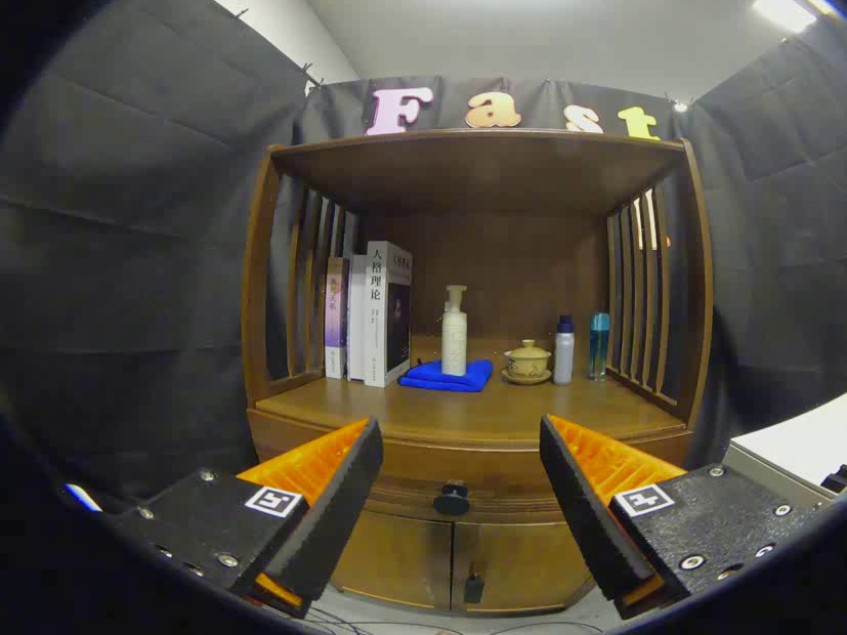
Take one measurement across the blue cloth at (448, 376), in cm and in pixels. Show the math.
Physical span ~ 15.8 cm
Edge pixels: (399, 379), (490, 375)
Span in pixels = sqrt((490 - 399)**2 + (379 - 375)**2) = 91 px
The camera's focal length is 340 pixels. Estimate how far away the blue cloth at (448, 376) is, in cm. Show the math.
Depth = focal length * physical span / span in pixels = 340 * 15.8 / 91 = 59.0 cm
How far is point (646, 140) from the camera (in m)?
0.343
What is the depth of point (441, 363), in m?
0.600
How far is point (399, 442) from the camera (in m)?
0.329
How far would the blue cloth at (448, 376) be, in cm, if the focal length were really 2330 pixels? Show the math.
Depth = focal length * physical span / span in pixels = 2330 * 15.8 / 91 = 404.5 cm
